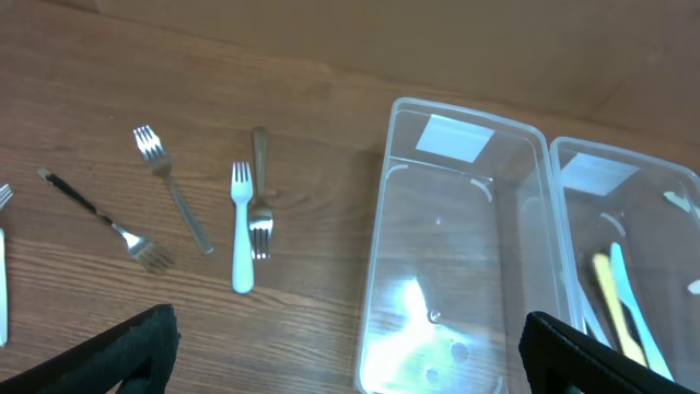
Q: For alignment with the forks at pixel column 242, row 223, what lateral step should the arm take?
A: 123 millimeters left, roughly.
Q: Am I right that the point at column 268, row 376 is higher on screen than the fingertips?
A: No.
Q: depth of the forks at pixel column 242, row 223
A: It's about 401 millimeters away.
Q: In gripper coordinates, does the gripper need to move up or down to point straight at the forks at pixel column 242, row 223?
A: The gripper should go down.
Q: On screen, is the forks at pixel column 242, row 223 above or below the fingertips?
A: In the camera image, the forks at pixel column 242, row 223 is above the fingertips.
